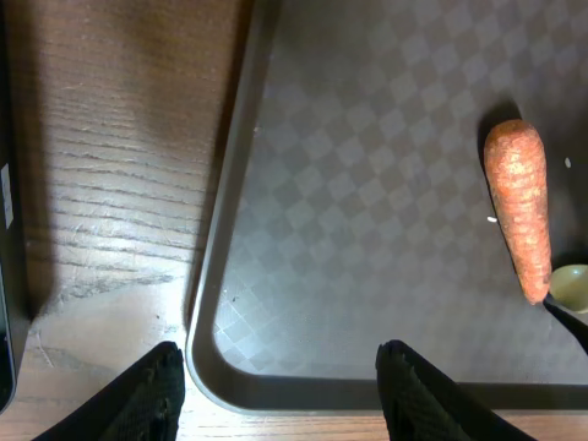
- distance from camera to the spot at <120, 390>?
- 7.0 centimeters
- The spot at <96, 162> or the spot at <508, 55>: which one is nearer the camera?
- The spot at <96, 162>
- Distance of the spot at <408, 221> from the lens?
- 22.0 centimeters
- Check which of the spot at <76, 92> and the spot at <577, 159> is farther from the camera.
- The spot at <577, 159>
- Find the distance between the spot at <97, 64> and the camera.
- 15.6 centimeters
